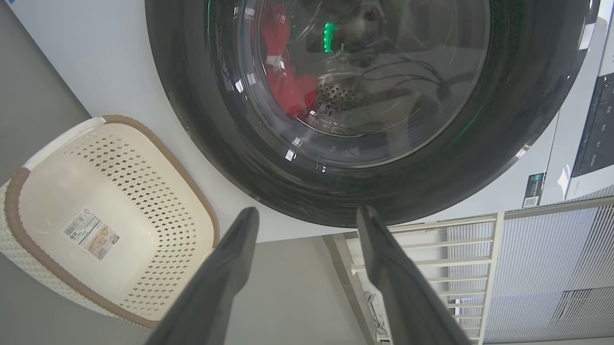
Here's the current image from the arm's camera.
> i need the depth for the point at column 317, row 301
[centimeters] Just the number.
123.8
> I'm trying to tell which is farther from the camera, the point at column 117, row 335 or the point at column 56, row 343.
point at column 117, row 335
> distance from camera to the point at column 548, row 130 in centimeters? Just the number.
32.4
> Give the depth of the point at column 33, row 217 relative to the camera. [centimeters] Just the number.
33.6
